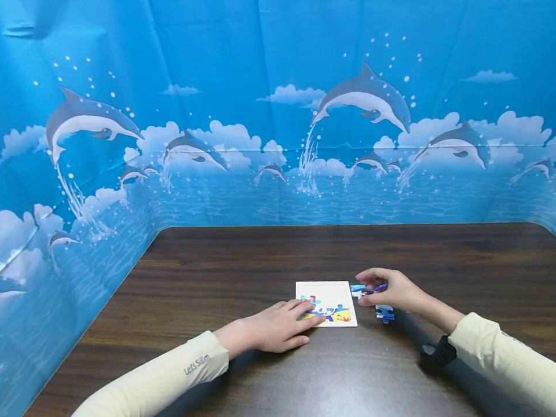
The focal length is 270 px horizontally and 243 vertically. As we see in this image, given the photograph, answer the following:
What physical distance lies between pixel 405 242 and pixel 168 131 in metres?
0.62

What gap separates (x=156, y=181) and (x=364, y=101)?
1.796 ft

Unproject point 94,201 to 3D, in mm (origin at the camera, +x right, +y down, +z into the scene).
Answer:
(-386, -16, 581)

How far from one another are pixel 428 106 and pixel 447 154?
0.13 meters

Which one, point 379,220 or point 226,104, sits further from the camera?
point 379,220

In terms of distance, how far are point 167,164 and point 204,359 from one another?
504 mm

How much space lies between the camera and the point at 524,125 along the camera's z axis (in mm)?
532

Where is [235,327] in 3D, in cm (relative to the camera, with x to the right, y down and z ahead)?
(-6.4, 20.0, 41.3)

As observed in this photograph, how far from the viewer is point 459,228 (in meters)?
0.69

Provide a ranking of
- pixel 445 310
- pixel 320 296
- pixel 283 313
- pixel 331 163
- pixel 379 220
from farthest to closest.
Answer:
pixel 379 220 > pixel 331 163 > pixel 320 296 > pixel 283 313 > pixel 445 310

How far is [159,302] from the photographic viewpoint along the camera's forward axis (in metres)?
0.57

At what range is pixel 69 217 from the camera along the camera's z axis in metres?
0.52

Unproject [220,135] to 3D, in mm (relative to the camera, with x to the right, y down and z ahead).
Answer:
(-130, -184, 616)

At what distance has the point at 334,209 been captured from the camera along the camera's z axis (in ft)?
2.33

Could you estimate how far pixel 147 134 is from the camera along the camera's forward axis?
640 mm

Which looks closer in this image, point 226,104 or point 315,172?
point 226,104

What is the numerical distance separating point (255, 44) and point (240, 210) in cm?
42.5

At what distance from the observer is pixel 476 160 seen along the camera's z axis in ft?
1.92

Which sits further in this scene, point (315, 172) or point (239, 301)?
point (315, 172)

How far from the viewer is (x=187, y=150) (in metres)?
0.65

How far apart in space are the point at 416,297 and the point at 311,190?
362 millimetres

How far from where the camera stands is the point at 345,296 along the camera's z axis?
1.774ft

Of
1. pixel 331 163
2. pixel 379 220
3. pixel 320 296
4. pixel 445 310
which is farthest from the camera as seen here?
pixel 379 220
